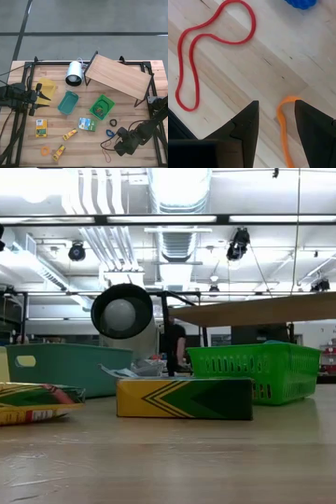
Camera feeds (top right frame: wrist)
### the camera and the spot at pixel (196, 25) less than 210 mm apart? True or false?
true

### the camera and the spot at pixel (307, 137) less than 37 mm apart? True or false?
false

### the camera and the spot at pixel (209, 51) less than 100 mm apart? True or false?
false

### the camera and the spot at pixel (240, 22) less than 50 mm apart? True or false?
false

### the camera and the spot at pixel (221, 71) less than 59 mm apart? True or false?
false

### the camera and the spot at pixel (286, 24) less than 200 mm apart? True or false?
true

